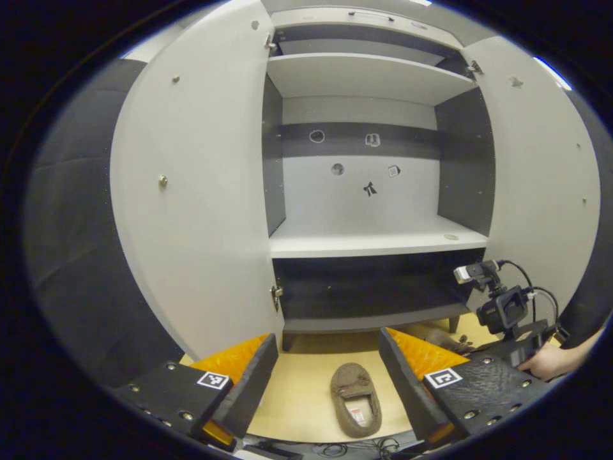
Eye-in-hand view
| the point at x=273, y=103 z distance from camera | 38.1 cm. |
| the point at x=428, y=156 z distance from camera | 48.4 cm. |
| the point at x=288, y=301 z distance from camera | 46.4 cm. |
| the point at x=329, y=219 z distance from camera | 54.8 cm. |
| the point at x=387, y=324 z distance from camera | 34.4 cm. |
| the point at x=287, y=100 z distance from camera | 47.4 cm. |
